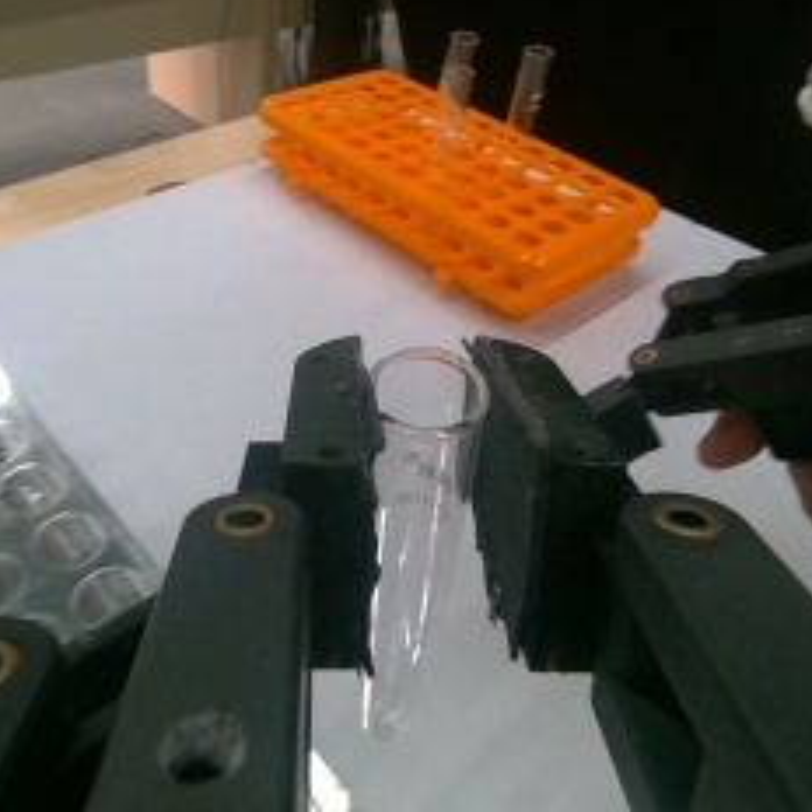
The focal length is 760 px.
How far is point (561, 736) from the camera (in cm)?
25.4
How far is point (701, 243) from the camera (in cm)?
50.7
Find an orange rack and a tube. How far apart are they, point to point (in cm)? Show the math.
Orange rack: at (491, 204), depth ≈ 42.5 cm
Tube: at (428, 383), depth ≈ 10.6 cm
Gap in the image plane ≈ 12.7 cm
Depth gap = 42.5 - 10.6 = 31.9 cm
Distance = √(gap in the image plane² + depth gap²) = √(12.7² + 31.9²) = 34.3 cm
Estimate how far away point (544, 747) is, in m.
0.25
